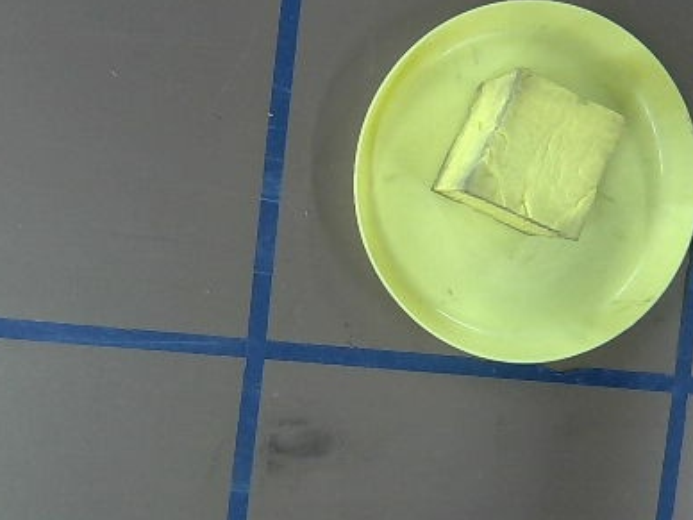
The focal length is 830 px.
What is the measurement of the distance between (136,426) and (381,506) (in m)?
0.135

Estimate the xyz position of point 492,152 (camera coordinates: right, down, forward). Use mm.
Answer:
(65, -48, 372)

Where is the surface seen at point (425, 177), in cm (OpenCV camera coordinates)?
(4.1, -4.3, 42.8)

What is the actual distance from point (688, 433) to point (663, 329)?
2.40 inches

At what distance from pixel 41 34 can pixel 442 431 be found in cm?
28.6

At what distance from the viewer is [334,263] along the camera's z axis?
42.6 centimetres

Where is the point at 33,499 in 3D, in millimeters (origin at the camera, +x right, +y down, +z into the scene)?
(-157, 120, 410)

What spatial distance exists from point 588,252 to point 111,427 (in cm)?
26.4

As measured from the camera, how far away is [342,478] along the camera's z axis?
1.427 feet

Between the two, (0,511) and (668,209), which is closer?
(0,511)

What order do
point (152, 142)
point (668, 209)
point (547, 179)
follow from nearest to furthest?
point (547, 179) → point (152, 142) → point (668, 209)

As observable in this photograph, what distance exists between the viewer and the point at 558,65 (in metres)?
0.434

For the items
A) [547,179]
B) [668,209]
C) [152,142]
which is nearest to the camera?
[547,179]

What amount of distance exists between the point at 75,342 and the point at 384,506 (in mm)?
182

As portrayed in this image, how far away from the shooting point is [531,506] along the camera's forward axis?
1.487 ft

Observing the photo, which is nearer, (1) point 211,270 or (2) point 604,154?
(2) point 604,154

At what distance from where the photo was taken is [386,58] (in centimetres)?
42.3

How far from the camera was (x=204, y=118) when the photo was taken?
41.1cm

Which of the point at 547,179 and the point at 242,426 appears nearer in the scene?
the point at 547,179

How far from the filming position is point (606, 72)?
1.426ft

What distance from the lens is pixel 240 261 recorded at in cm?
41.9

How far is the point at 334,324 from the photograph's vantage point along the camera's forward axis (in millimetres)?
429

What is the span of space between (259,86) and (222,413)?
0.549 ft
